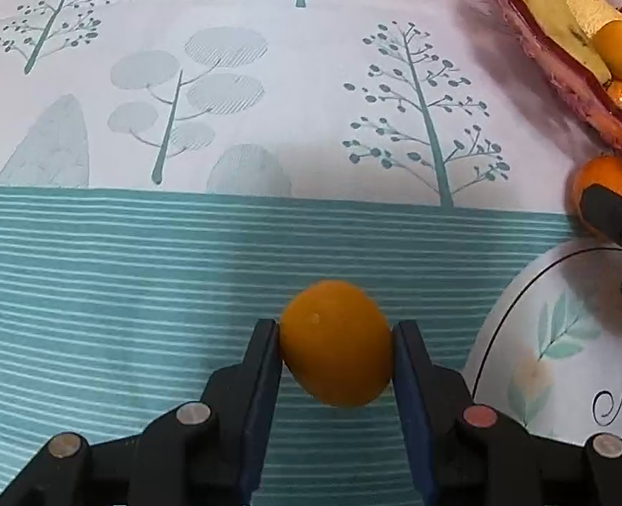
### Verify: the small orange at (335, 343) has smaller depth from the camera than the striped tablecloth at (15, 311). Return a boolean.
True

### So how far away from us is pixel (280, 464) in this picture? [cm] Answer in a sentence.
The depth is 14.0 centimeters.

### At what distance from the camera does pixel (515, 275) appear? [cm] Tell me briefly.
Roughly 17.6 centimeters.

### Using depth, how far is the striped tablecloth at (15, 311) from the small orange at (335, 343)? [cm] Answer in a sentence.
The distance is about 13.5 centimeters.

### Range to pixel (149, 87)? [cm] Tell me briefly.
Depth: 19.5 centimeters.

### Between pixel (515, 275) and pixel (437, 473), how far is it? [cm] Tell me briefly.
Around 13.3 centimeters.

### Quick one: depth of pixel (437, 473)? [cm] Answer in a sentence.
It's 6.6 centimeters away.

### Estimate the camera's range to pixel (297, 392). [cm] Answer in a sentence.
It's about 15.1 centimeters away.

